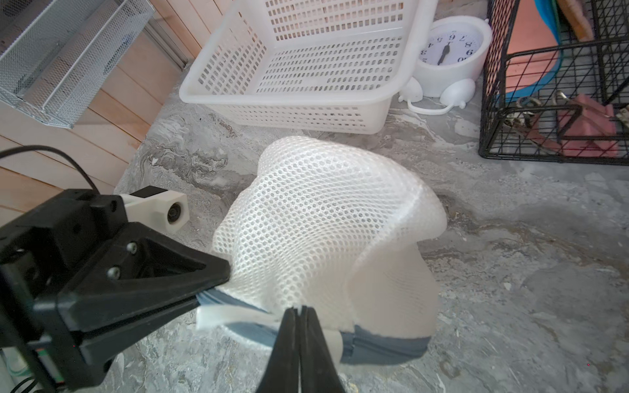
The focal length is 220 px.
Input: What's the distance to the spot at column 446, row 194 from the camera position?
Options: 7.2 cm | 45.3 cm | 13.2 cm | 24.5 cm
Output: 24.5 cm
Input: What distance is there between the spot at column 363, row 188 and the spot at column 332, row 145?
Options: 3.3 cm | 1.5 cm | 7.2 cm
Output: 3.3 cm
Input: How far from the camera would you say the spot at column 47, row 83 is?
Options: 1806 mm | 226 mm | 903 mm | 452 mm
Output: 452 mm
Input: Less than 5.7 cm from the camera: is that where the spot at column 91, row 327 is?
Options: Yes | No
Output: No
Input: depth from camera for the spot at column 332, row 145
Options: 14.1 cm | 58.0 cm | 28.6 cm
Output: 14.1 cm
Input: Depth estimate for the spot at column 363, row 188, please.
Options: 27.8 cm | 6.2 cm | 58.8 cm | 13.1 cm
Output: 13.1 cm
